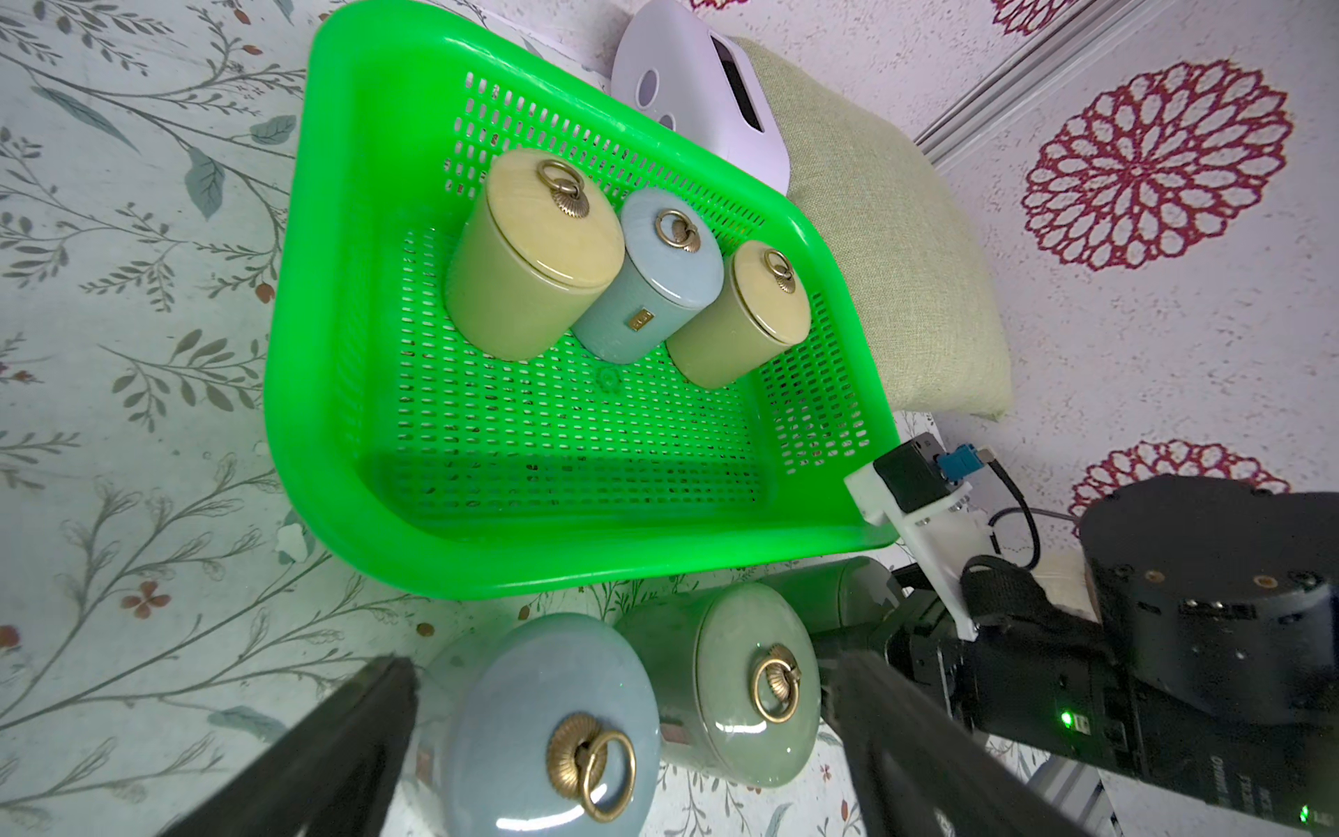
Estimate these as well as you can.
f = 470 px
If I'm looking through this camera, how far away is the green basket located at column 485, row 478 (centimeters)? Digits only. 25.9
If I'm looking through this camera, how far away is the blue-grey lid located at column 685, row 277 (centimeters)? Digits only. 27.8
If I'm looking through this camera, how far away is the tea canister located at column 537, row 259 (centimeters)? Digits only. 22.2
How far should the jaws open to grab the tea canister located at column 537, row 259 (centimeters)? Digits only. 7.5
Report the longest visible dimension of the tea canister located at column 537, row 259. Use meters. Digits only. 0.108
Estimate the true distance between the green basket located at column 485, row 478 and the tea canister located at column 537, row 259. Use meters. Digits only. 0.114
